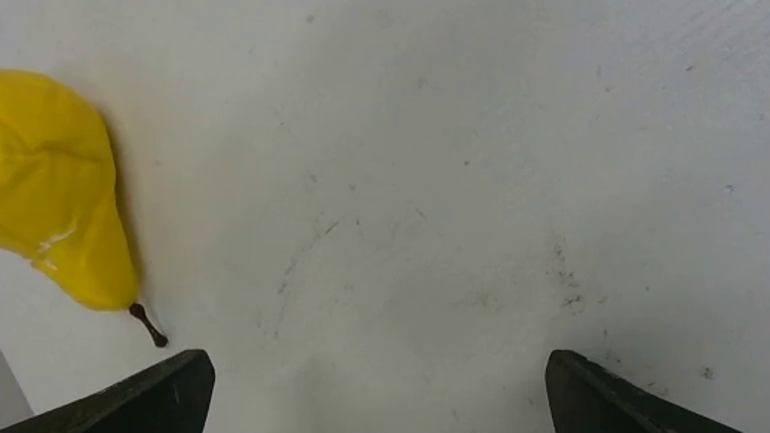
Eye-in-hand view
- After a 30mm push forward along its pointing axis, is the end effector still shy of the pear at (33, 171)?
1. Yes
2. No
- 1
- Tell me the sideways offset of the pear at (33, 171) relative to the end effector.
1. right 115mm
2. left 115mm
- 2
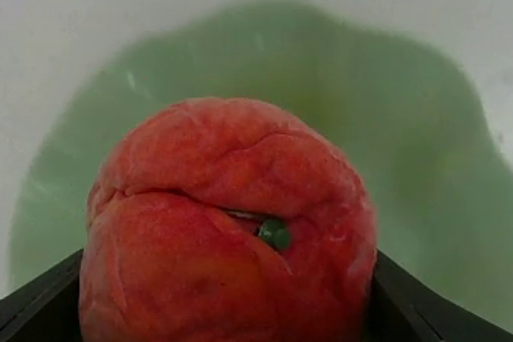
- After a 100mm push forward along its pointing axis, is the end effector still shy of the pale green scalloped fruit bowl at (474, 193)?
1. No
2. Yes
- 1
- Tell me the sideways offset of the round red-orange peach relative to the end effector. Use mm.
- Right 2mm.
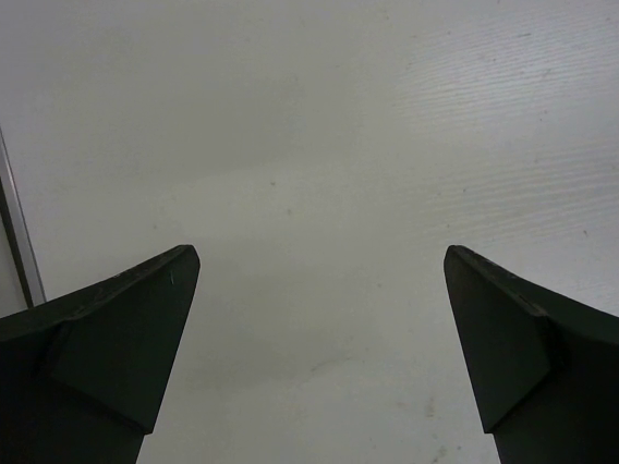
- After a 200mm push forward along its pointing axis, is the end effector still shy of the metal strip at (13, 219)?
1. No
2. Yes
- 1
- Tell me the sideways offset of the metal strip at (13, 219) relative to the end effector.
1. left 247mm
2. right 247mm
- 1
